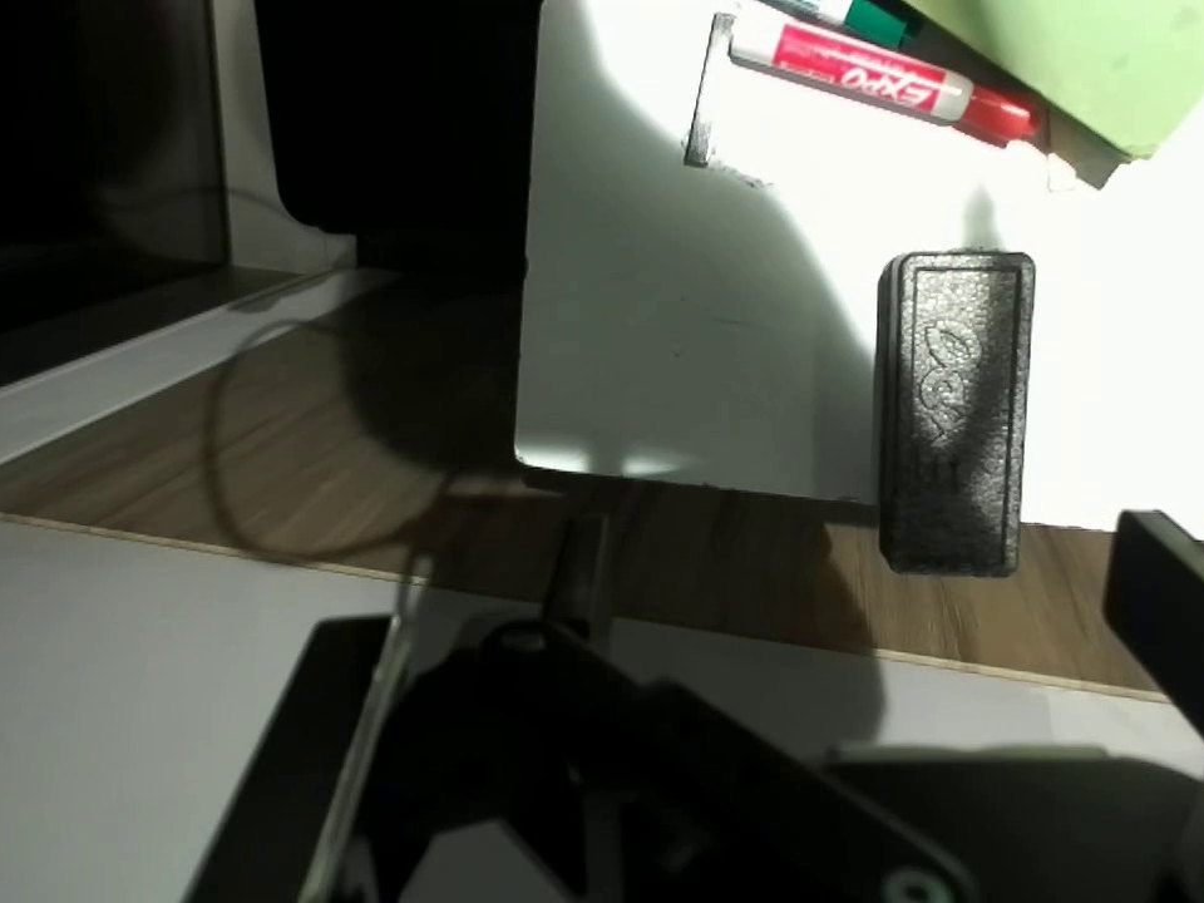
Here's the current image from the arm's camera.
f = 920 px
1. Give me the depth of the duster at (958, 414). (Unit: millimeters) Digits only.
361
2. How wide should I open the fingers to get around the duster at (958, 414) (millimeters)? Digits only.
56
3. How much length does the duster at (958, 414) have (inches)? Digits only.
5.0
